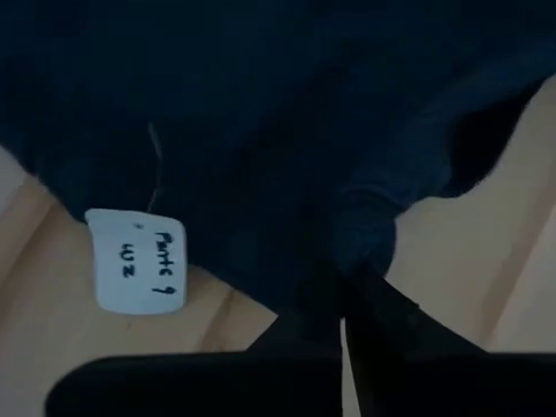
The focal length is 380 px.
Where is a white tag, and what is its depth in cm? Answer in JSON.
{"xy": [139, 238], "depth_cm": 14.4}
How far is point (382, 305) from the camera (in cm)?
7.5
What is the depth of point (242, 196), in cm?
16.6
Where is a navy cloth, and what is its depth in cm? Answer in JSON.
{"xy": [329, 109], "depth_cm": 17.3}
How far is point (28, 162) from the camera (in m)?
0.144
